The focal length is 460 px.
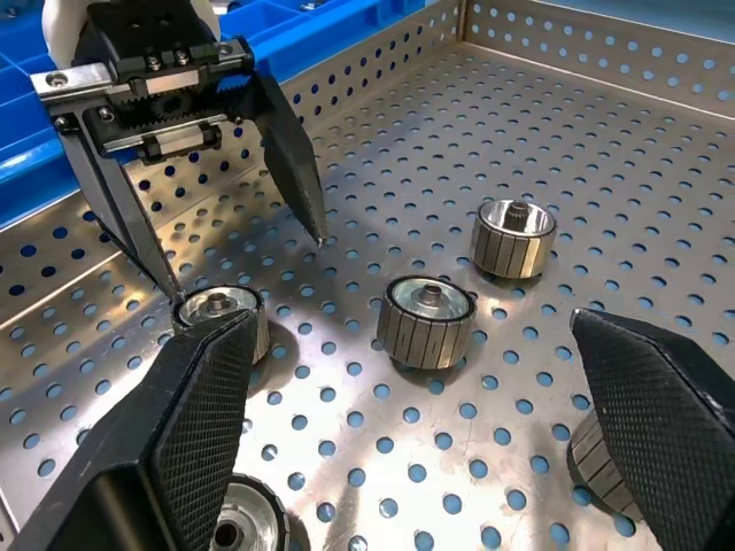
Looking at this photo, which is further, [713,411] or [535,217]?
[535,217]

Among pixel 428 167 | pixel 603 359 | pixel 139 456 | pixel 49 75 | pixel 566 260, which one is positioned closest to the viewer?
pixel 139 456

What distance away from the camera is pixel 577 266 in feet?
0.720

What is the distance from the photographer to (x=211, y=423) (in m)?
0.074

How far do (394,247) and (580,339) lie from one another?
0.141m

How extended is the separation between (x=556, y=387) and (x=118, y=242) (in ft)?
0.556

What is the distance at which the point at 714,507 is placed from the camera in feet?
0.200

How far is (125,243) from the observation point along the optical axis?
14.7 cm

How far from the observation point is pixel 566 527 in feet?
0.468

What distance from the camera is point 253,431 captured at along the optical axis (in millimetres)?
170

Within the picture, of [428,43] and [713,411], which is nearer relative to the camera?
[713,411]

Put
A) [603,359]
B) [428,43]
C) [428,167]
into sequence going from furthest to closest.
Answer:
[428,43]
[428,167]
[603,359]

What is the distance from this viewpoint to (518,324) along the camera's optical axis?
0.648ft

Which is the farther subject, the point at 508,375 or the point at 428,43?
the point at 428,43

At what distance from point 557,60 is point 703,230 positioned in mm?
192

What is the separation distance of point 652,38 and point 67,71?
1.128 feet

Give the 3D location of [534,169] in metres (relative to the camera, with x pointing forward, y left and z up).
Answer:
(0.271, -0.103, 0.064)

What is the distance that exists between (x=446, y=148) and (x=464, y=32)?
0.549 ft

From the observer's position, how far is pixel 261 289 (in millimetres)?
218

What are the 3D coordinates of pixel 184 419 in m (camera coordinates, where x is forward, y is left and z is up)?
(0.064, 0.026, -0.021)

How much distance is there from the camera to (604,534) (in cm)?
14.0

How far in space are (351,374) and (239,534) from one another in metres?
0.073

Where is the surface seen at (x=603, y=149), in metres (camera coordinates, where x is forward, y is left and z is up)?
(0.282, -0.151, 0.080)
